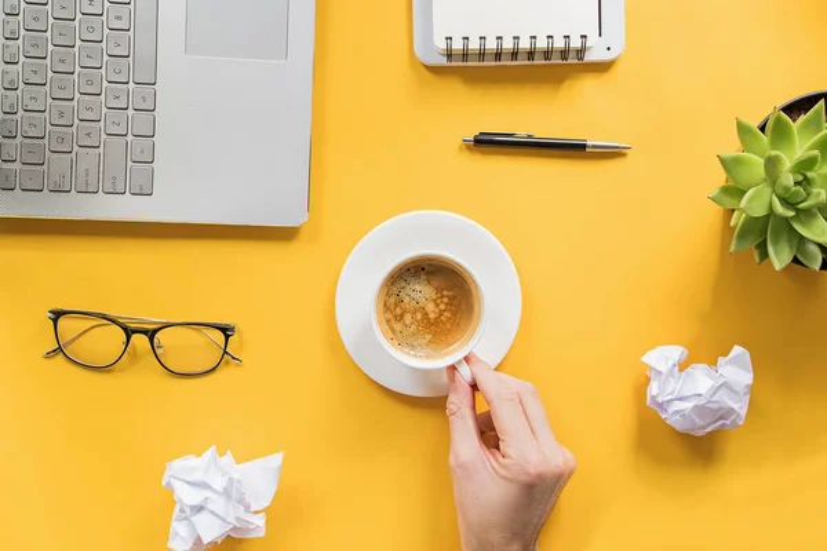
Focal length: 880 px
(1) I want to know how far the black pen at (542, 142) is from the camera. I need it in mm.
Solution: Approximately 681 millimeters.
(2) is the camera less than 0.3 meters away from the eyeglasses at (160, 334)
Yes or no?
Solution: No.
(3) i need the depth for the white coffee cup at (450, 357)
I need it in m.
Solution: Approximately 0.637 meters.
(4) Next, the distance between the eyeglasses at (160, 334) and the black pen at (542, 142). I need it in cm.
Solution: Approximately 33.3 centimeters.
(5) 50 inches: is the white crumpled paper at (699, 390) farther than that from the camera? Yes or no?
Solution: No.
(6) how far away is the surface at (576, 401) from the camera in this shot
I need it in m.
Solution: Approximately 0.698 meters.
